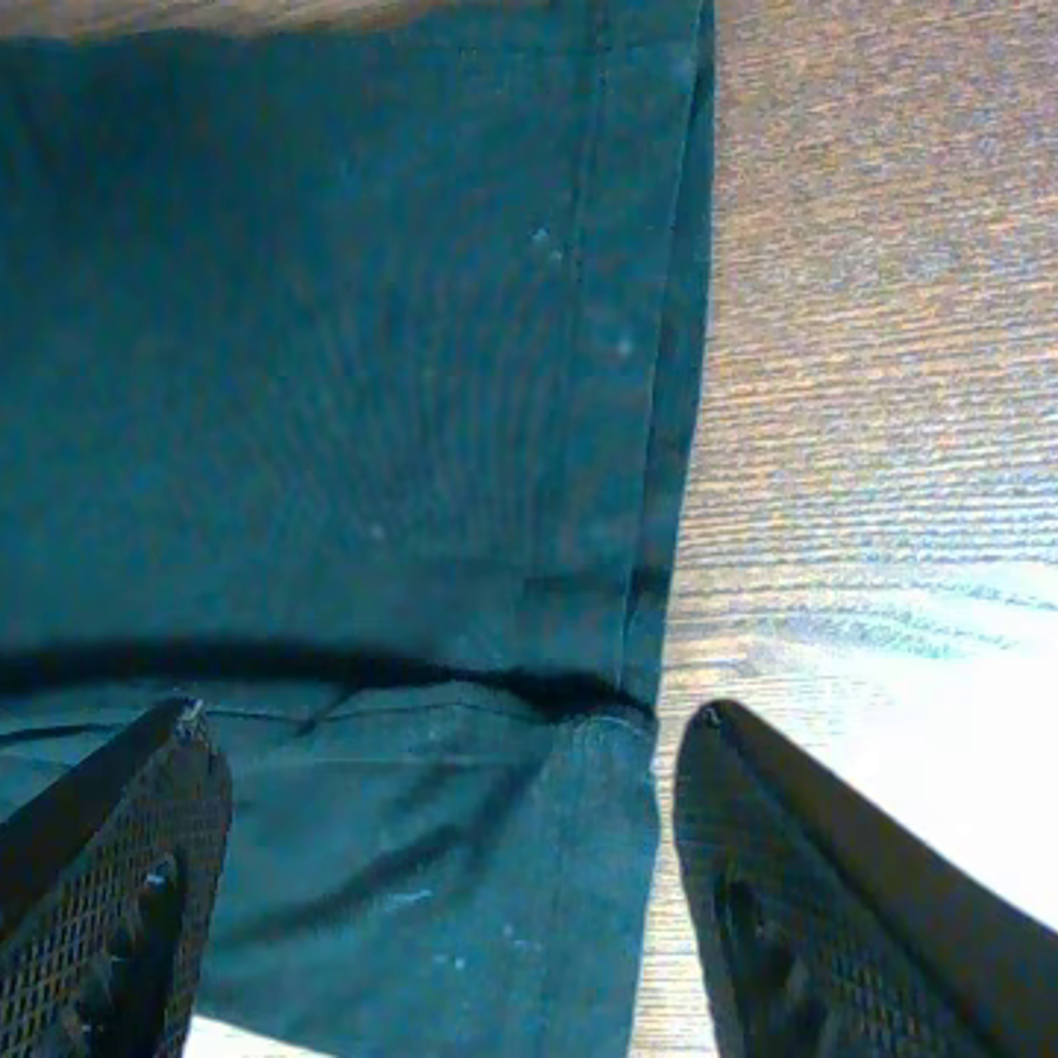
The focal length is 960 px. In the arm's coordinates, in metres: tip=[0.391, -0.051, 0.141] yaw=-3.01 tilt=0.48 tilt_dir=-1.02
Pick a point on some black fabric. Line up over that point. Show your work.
Black fabric: at (107, 377)
Spot straight below the gripper: (571, 667)
Gap right in the picture ≈ -0.126 m
Gap up in the picture ≈ 0.075 m
Picture right, in the arm's axes = (cos(yaw), sin(yaw)) = (cos(-3.01), sin(-3.01)) = (-0.991, -0.131)
Picture up, in the arm's axes = (-sin(yaw), cos(yaw)) = (0.131, -0.991)
Move = gap right · picture right + gap up · picture up = -0.126 · (-0.991, -0.131) + 0.075 · (0.131, -0.991) = (0.135, -0.058) m
New position = tip + move = (0.391, -0.051) + (0.135, -0.058) = (0.526, -0.109) m
Distance to move = √(0.135² + (-0.058)²) = 0.147 m
Already lined up (within 0.02 m)? 0.147 ≥ 0.02, so no
